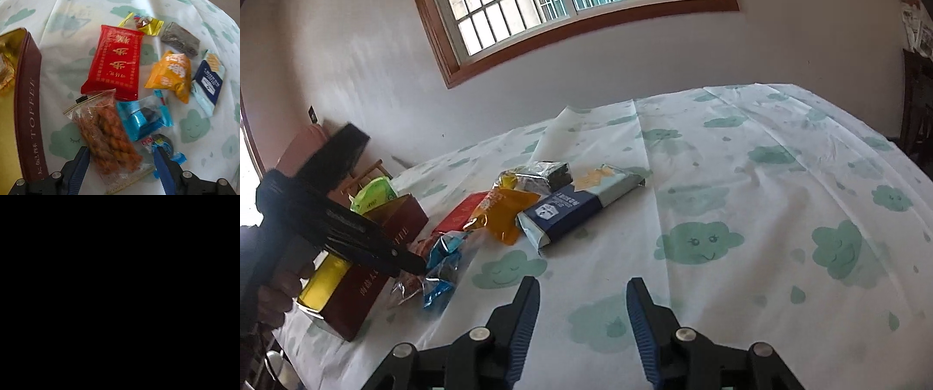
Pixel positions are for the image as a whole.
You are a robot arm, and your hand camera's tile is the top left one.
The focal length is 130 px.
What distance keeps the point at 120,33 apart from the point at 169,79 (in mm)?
88

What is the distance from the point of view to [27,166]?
0.241 ft

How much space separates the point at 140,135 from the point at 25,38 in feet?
0.511

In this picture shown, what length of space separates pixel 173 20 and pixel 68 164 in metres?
0.287

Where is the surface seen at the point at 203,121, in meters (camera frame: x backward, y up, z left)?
(-0.164, -0.031, -0.125)

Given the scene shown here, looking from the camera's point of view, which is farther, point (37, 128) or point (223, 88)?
point (223, 88)

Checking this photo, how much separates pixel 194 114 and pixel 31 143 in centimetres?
20.1

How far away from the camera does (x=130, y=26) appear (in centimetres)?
18.0

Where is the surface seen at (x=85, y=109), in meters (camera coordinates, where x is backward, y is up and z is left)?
(-0.123, -0.011, 0.033)

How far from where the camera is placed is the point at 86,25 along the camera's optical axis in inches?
6.69

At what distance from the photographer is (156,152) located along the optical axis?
0.338ft

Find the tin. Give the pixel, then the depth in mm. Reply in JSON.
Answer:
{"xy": [27, 103], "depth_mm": 99}

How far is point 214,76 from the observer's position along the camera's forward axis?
0.570ft

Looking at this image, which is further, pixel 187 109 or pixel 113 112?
pixel 187 109

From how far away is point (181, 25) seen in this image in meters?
0.217

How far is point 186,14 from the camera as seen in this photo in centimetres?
23.8

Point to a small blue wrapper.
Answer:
(167,152)

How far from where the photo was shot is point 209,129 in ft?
0.536

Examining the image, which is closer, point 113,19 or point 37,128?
point 37,128
